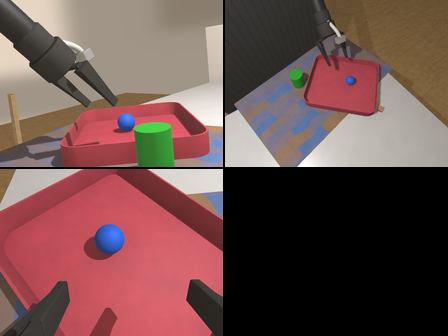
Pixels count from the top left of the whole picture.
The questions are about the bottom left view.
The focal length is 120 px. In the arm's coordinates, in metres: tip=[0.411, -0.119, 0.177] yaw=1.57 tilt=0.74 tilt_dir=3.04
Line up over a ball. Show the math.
Ball: at (109, 239)
Spot straight below the gripper: (115, 298)
Offset right in the image: about -0.011 m
Offset up in the image: about 0.068 m
Image right, in the arm's axes = (cos(yaw), sin(yaw)) = (cos(1.57), sin(1.57)) = (0.001, 1.000)
Image up, in the arm's axes = (-sin(yaw), cos(yaw)) = (-1.000, 0.001)
Move = offset right * image right + offset up * image up = -0.011 * (0.001, 1.000) + 0.068 * (-1.000, 0.001) = (-0.068, -0.011) m
Target = tip + move = (0.411, -0.119) + (-0.068, -0.011) = (0.343, -0.130) m
Distance to move = sqrt((-0.068)^2 + (-0.011)^2) = 0.069 m
Lined up to begin with (within 0.02 m)? 0.069 >= 0.02, so no
